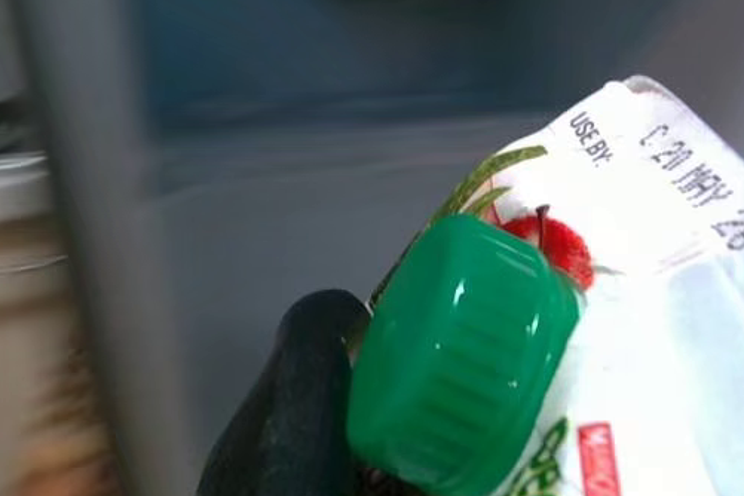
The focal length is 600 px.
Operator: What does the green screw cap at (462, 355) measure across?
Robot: approximately 20 millimeters
